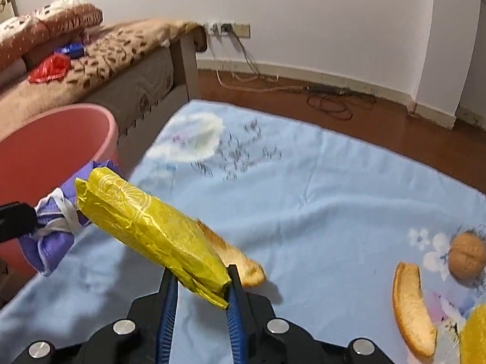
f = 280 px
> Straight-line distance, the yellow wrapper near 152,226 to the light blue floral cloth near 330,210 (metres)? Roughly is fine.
About 0.16 metres apart.
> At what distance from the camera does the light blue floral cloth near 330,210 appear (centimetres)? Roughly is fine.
Its depth is about 22 centimetres.
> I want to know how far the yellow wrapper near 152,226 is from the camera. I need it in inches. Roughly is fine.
About 5 inches from the camera.
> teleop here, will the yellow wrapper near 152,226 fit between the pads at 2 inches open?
Yes
